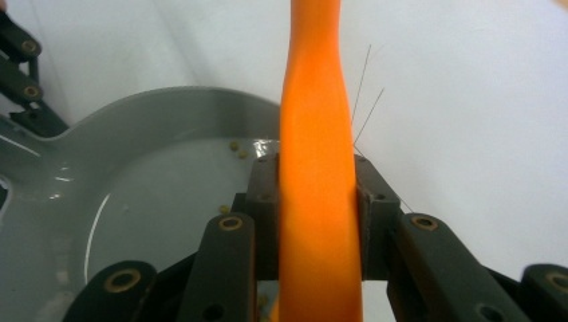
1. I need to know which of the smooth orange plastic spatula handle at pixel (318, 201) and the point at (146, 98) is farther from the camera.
The point at (146, 98), it's more distant.
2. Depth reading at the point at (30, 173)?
Maybe 15.5 cm.
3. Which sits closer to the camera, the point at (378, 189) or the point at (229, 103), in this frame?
Going with the point at (378, 189).
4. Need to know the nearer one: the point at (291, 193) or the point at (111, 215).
The point at (291, 193) sits closer.
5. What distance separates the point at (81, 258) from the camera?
Roughly 16.8 cm.
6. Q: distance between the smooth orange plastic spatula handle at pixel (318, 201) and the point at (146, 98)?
About 12.8 cm, straight-line.
